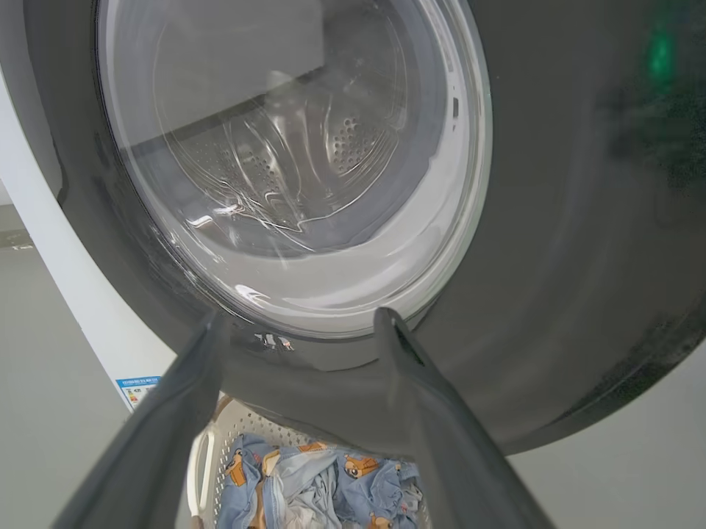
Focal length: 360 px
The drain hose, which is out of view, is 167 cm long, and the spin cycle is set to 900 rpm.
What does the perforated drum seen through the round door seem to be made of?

Metal

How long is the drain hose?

167 cm

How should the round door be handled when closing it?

Push it gently, without slamming

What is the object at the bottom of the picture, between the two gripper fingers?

A laundry basket with clothes

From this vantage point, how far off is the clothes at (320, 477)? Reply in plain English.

Looks like 46.5 centimetres.

